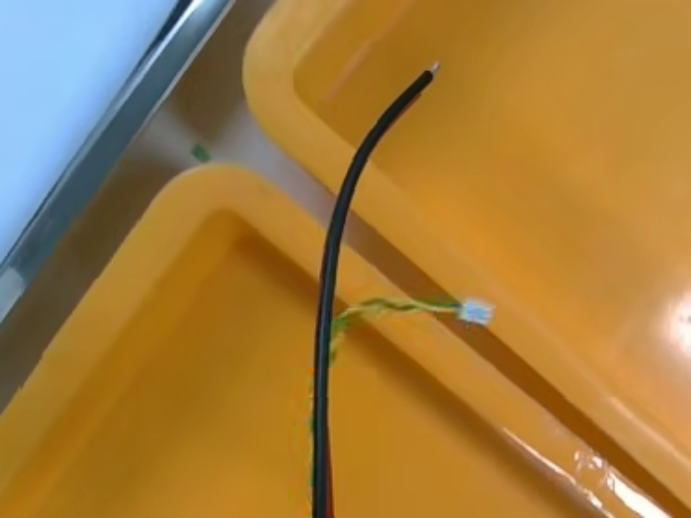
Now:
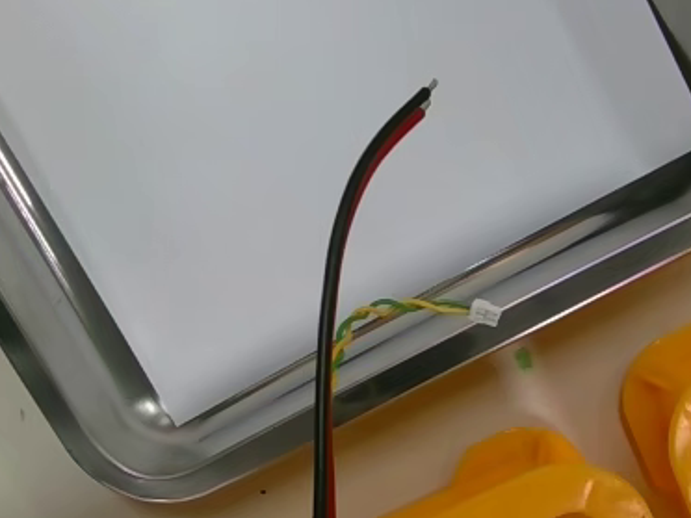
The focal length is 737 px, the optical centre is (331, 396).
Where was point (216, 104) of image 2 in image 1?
out of view
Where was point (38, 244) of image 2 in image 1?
out of view
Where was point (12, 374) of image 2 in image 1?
out of view
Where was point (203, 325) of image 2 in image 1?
out of view
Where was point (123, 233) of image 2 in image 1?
out of view
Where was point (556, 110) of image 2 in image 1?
out of view
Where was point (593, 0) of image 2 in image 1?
out of view
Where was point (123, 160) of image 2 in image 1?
out of view
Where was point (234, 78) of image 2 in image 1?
out of view
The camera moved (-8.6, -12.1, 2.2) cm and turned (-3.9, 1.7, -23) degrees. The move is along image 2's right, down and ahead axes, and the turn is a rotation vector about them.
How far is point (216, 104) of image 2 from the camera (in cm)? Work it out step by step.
Same point in image 1: out of view, so can't triangulate
Estimated depth ≈ 25.2 cm
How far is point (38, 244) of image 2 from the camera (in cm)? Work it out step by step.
Same point in image 1: out of view, so can't triangulate
Estimated depth ≈ 26.6 cm
